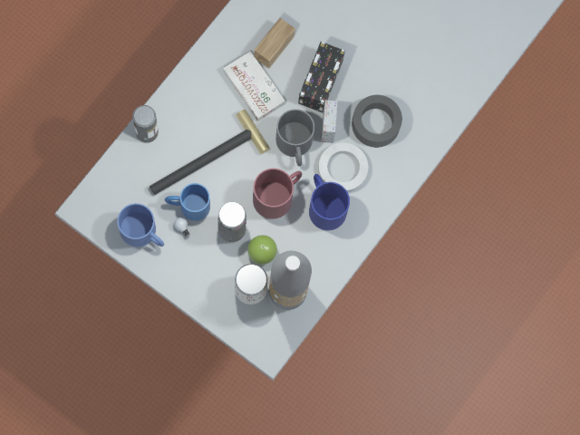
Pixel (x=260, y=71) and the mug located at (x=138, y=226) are forty-seven centimetres apart.
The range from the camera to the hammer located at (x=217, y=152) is three hundred eighty-three centimetres.
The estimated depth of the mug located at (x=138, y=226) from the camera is three hundred eighty centimetres.
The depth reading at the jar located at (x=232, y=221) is three hundred sixty-seven centimetres.
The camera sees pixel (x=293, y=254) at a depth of three hundred fifty-four centimetres.
